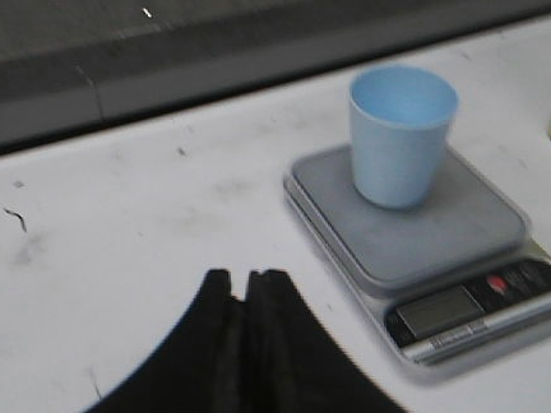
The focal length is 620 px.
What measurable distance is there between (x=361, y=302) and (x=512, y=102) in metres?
0.334

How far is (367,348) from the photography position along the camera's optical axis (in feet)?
1.411

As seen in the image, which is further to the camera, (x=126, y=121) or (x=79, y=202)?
(x=126, y=121)

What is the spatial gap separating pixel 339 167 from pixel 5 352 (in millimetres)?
281

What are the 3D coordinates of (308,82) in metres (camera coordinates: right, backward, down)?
(0.035, -0.675, -0.135)

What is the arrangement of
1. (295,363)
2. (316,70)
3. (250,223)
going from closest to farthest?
(295,363) → (250,223) → (316,70)

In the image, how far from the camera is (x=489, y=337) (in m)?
0.420

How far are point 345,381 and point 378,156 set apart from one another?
36.7 centimetres

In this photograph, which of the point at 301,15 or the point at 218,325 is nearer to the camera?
the point at 218,325

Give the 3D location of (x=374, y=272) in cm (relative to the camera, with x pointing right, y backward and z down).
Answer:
(6.7, -43.3, 4.5)

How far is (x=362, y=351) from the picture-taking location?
1.410ft

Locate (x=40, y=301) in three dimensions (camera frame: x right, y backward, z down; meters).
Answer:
(-0.171, -0.455, 0.069)

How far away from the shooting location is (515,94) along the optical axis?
0.663 meters

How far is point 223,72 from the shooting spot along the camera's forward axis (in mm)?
632

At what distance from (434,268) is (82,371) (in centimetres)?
24.6

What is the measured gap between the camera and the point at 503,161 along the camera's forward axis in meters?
0.583

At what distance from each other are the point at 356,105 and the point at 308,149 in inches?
6.59

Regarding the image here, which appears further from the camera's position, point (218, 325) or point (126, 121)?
point (126, 121)

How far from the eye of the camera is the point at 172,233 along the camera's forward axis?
50.7cm

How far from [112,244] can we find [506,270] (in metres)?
0.297

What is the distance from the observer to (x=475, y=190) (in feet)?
1.625

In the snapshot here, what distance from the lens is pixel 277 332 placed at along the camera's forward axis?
9.7 centimetres

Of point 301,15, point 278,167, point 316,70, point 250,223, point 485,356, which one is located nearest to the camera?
point 485,356
